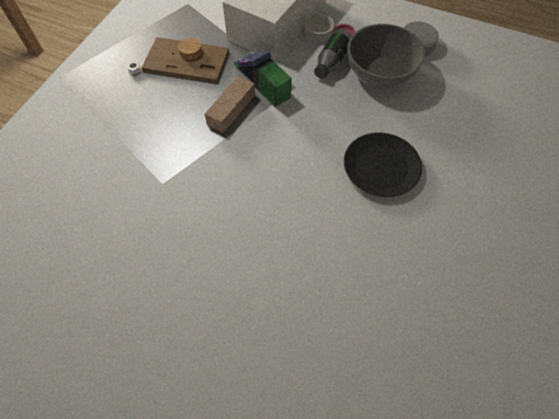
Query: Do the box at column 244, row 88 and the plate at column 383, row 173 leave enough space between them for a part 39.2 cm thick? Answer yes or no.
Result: No.
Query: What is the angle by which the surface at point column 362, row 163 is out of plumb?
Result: 90 deg.
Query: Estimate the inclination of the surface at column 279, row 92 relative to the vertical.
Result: 0 deg.
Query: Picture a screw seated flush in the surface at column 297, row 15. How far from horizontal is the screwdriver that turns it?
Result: 0 deg.
